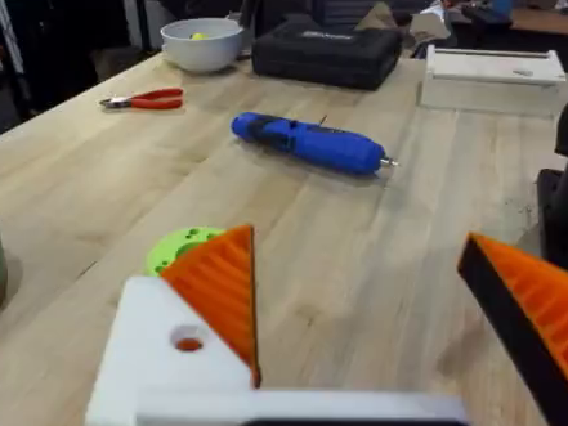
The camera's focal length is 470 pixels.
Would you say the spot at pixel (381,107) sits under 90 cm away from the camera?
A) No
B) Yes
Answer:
B
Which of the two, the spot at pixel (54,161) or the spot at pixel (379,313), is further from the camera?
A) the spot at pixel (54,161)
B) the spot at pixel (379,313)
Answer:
A
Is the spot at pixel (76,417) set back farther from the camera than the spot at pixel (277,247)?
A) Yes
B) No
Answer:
B
